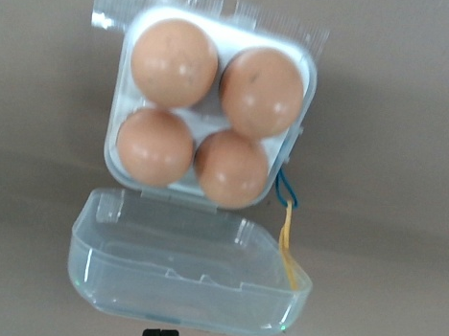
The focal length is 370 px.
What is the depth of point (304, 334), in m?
0.36
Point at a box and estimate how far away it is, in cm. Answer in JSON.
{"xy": [306, 75], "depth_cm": 21.6}
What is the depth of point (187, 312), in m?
0.18
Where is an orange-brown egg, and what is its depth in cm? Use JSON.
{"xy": [175, 63], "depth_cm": 18.1}
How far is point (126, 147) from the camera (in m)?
0.20
